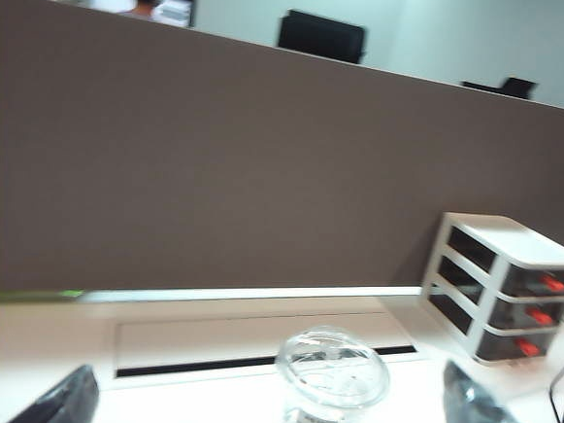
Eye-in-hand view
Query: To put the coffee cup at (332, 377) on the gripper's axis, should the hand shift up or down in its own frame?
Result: Move the gripper down.
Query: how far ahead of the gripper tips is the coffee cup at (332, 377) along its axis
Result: 17.8 centimeters from the fingertips.
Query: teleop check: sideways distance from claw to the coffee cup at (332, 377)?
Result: Close to 2.5 centimeters to the right.
